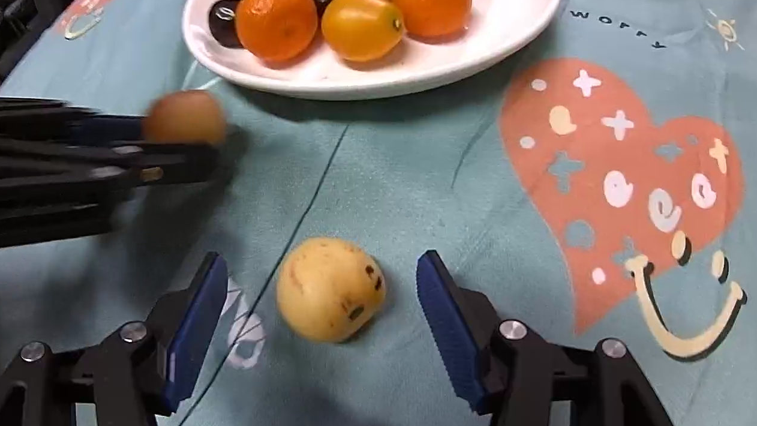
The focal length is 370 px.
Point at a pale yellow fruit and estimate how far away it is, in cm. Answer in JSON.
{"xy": [332, 289], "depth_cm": 11.4}
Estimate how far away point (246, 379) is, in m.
0.13
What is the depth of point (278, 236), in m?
0.16
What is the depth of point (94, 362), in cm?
6.0
